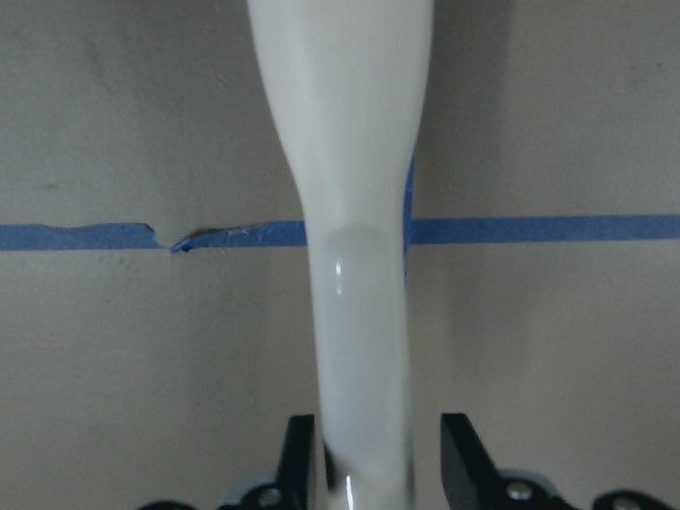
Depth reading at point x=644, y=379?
Roughly 22.6 centimetres from the viewpoint.
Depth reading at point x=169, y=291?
Roughly 19.6 centimetres from the viewpoint.
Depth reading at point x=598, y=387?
Roughly 22.7 centimetres from the viewpoint.
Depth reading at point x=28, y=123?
Roughly 16.6 centimetres from the viewpoint.
